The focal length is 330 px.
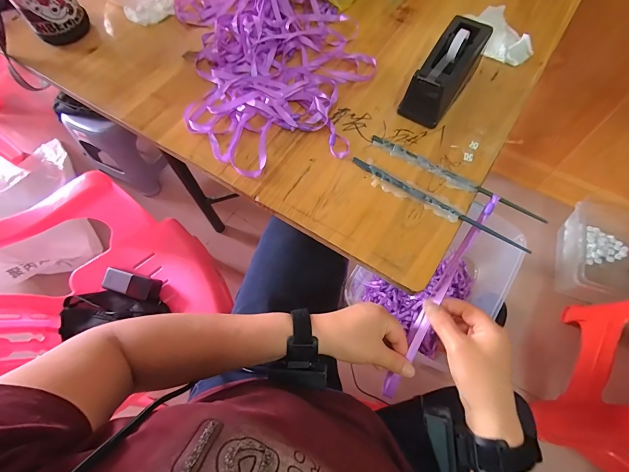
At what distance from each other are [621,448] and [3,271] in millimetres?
1804

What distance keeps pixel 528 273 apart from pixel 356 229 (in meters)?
1.08

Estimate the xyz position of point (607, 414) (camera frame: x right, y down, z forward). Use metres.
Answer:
(0.641, 0.389, 0.720)

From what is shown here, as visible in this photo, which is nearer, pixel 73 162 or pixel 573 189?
pixel 573 189

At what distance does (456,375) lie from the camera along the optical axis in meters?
0.34

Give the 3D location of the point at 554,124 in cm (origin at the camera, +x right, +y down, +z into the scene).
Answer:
(72.3, -33.6, 99.0)

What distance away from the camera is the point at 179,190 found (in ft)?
4.31

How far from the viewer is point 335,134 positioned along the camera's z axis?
456mm

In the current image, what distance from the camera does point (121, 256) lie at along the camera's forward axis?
2.893 feet

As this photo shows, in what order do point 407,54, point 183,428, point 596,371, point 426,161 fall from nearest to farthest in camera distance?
point 183,428, point 426,161, point 407,54, point 596,371

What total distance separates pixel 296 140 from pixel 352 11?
0.30 metres

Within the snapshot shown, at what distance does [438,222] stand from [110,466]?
0.38 m

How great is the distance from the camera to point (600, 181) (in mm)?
1113

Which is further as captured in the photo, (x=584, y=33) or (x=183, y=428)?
(x=584, y=33)

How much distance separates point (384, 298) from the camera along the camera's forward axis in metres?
1.04

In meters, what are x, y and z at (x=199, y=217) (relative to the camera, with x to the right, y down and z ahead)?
(-0.462, -0.073, 1.322)

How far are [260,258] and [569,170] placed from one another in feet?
3.82

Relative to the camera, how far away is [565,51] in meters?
0.86

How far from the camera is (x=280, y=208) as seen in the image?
420 millimetres

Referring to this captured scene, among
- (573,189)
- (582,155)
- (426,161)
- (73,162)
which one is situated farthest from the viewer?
(73,162)

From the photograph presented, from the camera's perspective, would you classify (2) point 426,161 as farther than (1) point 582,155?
No

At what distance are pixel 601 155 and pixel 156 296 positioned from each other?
4.492 ft

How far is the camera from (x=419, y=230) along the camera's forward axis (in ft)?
1.31
